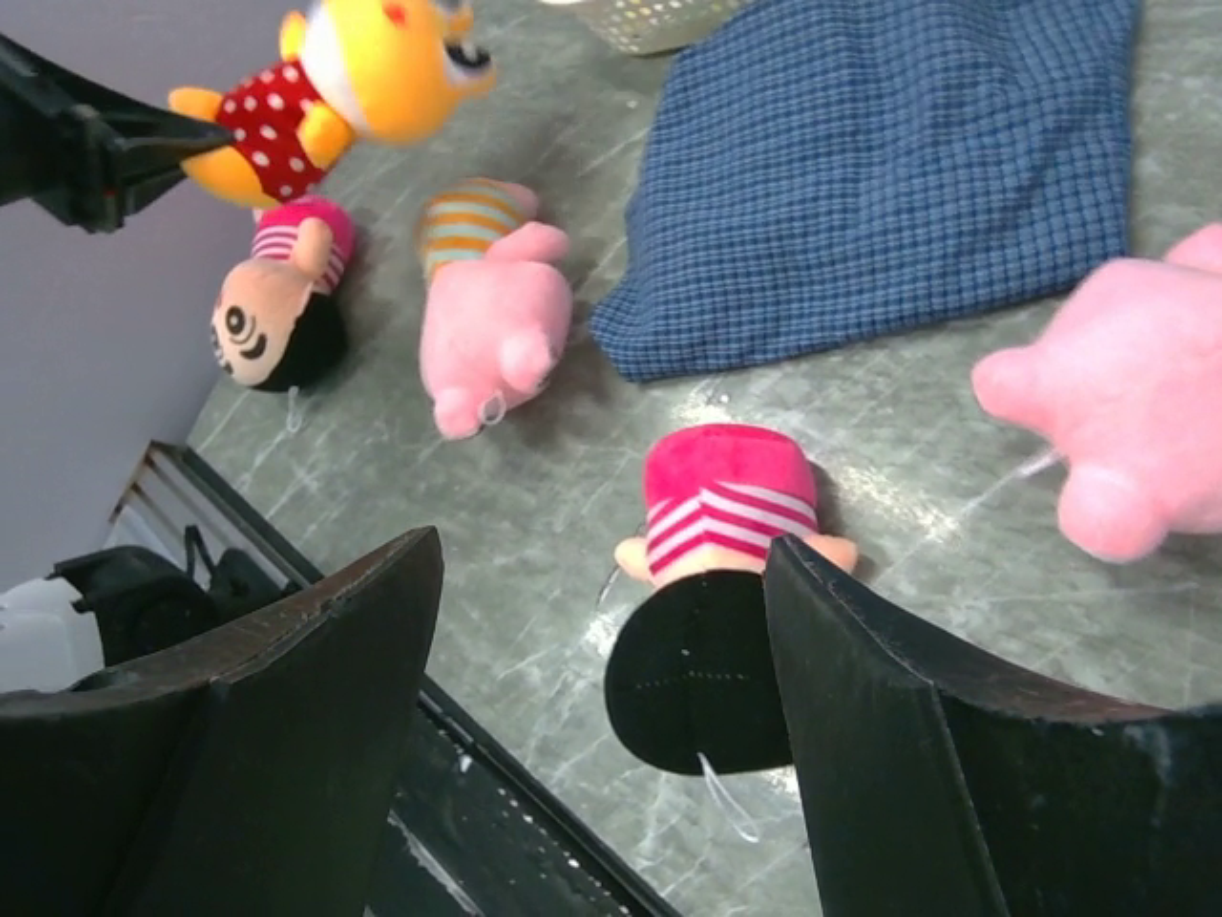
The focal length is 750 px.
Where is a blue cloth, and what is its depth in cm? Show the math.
Pixel: (867, 167)
Edges: (636, 190), (1127, 190)
Apparent size = 1127 − 636 = 491 px
True size ≈ 26.3 cm
Depth = focal length × true size ÷ apparent size = 750 × 26.3 ÷ 491 = 40.2 cm
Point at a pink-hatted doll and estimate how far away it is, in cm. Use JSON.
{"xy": [277, 323], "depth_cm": 57.6}
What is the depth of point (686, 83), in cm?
45.9
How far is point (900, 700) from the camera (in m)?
0.07
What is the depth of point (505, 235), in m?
0.51
